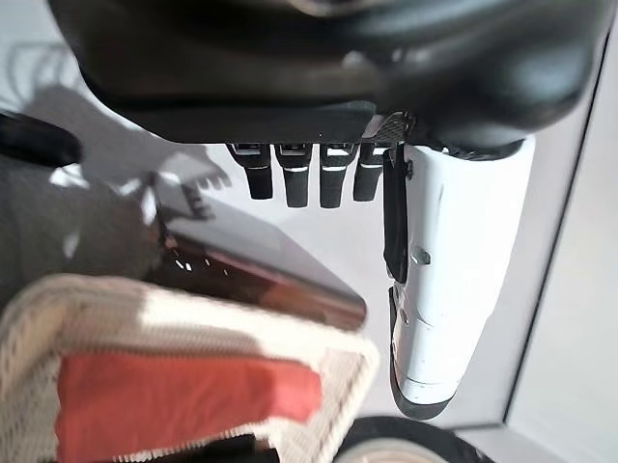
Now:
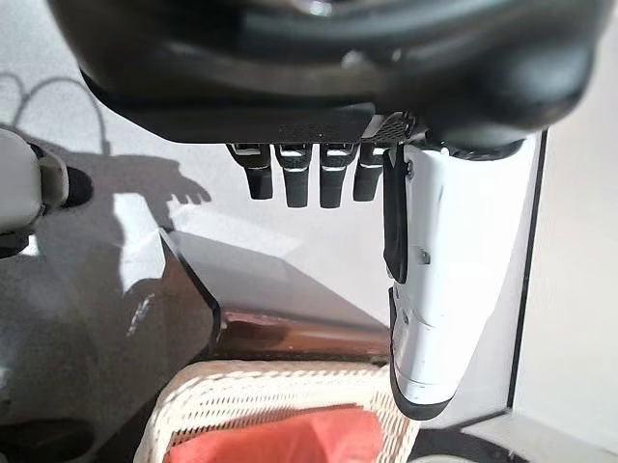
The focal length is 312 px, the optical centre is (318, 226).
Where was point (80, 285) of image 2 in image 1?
[73, 220]
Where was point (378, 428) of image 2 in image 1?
[316, 388]
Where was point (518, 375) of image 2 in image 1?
[518, 391]
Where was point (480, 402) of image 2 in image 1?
[472, 410]
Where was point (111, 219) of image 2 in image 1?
[109, 162]
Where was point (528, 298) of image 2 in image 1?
[542, 313]
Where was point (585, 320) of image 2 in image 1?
[600, 344]
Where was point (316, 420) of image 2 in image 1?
[248, 365]
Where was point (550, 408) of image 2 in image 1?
[547, 429]
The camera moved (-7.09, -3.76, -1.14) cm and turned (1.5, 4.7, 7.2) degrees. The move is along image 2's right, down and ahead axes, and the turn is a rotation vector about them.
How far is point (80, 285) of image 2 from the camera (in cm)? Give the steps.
In image 1: (73, 220)
Lens distortion: small
With the camera's turn undone = (73, 220) rotated by (-1.5, -4.7, -7.2) degrees = (30, 263)
Shift in x = 30 - 80 = -50 px
Pixels from centre = 30 - 318 = -288 px
Depth = (focal length × move right - pixels from centre × move ahead) / shift = (312 × (-7.09) - (-288) × (-1.14)) / (-50) = (-2212.08 - 328.32) / (-50) = -2540.4 / (-50) = 50.8 cm
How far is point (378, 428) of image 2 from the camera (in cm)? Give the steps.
In image 1: (316, 388)
Lens distortion: small
With the camera's turn undone = (316, 388) rotated by (-1.5, -4.7, -7.2) degrees = (311, 399)
Shift in x = 311 - 378 = -67 px
Pixels from centre = 311 - 318 = -7 px
Depth = (focal length × move right - pixels from centre × move ahead) / shift = (312 × (-7.09) - (-7) × (-1.14)) / (-67) = (-2212.08 - 7.98) / (-67) = -2220.06 / (-67) = 33.1 cm
